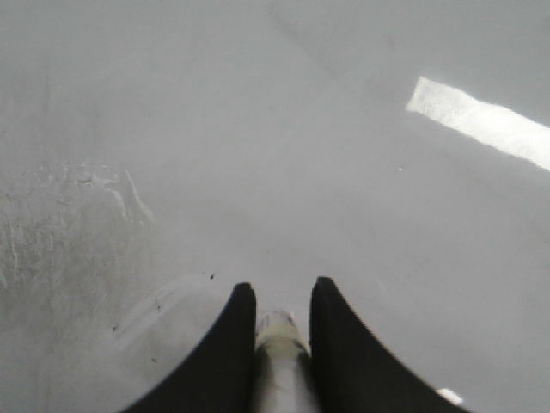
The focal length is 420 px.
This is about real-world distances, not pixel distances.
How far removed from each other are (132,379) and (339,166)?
0.467 ft

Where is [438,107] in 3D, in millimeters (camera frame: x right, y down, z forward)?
(78, -44, 206)

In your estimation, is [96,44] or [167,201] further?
[96,44]

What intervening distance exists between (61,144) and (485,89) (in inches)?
8.86

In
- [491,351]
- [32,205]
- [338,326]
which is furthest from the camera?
[32,205]

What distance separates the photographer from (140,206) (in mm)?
222

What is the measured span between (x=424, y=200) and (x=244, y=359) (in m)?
0.144

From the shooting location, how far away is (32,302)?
8.66 inches

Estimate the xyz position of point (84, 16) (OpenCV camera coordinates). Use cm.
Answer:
(-11.6, -10.8, 25.5)

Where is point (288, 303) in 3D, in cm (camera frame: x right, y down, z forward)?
(0.5, 4.9, 19.7)

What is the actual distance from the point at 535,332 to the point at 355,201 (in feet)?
0.304

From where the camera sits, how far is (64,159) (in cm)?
23.6

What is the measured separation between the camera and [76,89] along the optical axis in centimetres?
24.5

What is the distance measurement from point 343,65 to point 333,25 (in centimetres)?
2.4

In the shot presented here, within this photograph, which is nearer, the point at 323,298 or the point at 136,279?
the point at 323,298

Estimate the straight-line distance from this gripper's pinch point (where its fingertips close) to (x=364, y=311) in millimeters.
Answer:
86

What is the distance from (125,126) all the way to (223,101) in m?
0.056

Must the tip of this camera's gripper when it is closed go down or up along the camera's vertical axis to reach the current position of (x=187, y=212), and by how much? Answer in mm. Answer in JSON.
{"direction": "up", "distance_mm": 24}

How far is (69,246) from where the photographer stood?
0.224m

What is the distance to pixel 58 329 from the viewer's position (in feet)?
0.703

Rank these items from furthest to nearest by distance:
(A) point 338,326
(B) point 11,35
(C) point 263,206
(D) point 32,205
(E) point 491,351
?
(B) point 11,35, (D) point 32,205, (C) point 263,206, (E) point 491,351, (A) point 338,326

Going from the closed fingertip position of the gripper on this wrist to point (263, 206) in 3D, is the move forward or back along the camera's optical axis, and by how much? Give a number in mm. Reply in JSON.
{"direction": "forward", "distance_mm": 94}

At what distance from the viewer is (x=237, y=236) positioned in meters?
0.210

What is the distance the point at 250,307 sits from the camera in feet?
0.322

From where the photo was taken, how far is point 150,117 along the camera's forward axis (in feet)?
0.764

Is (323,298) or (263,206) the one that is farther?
(263,206)

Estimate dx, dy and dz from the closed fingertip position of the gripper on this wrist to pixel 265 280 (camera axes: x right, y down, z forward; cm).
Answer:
(-0.7, 0.8, 8.5)
